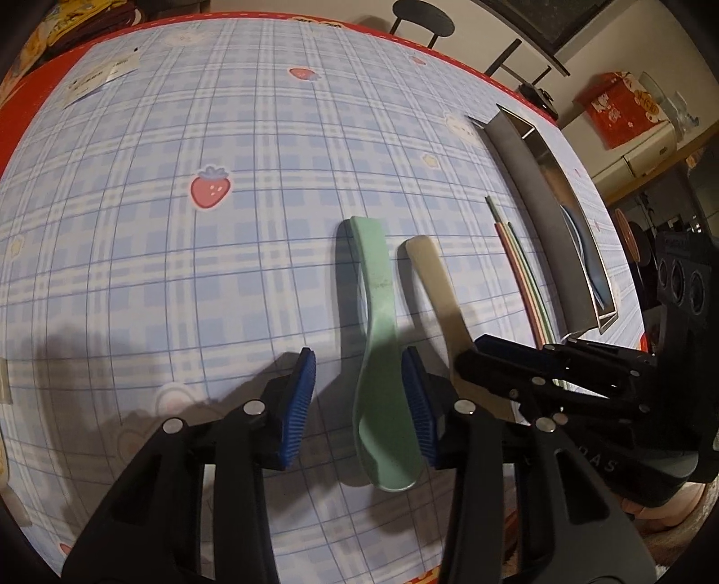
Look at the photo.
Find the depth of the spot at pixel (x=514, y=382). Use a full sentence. The distance from the camera to the spot at pixel (x=514, y=382) is 115 millimetres.
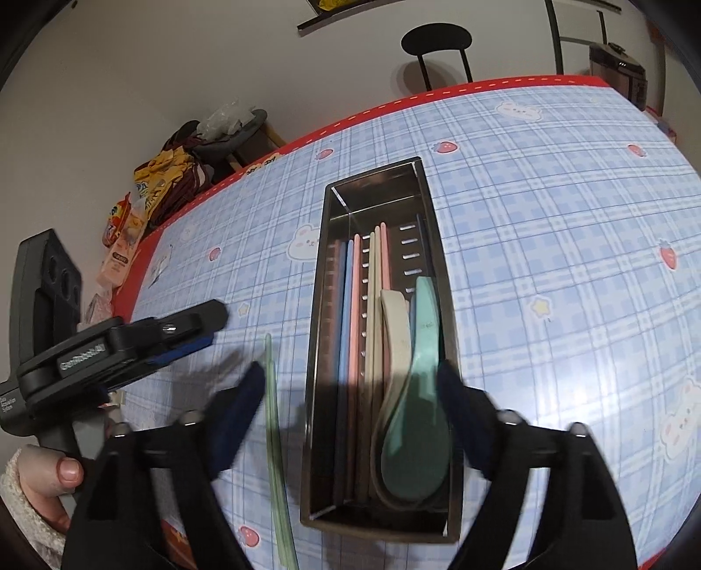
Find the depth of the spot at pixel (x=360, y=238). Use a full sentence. The distance from the camera to the spot at pixel (x=360, y=238) is 255 millimetres.
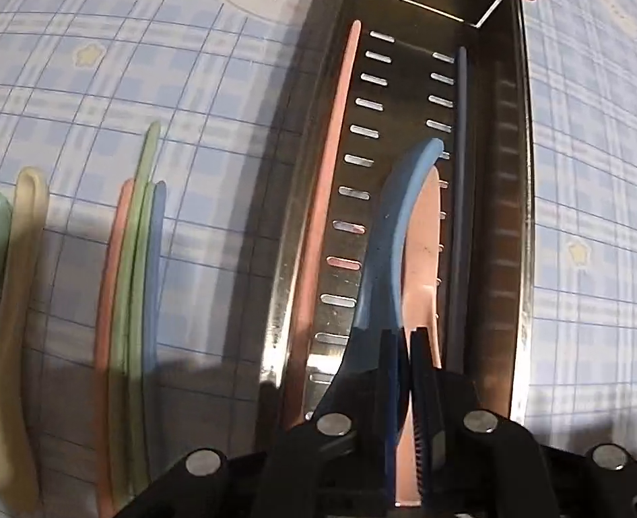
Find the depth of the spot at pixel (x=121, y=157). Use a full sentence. The distance from the camera to the spot at pixel (x=121, y=157) is 167 millimetres.
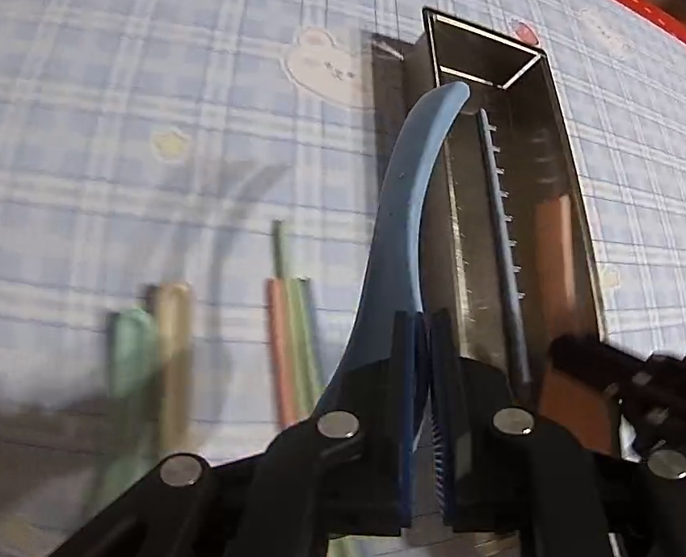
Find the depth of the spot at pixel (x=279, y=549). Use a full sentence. The distance from the camera to the spot at pixel (x=279, y=549) is 59 millimetres.
